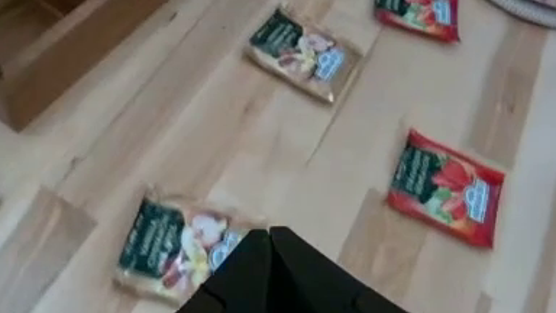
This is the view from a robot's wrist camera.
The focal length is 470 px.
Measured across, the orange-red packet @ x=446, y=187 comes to 7.5cm.
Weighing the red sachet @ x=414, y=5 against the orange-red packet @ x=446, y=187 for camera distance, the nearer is the orange-red packet.
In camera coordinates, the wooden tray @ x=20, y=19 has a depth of 31.3cm.
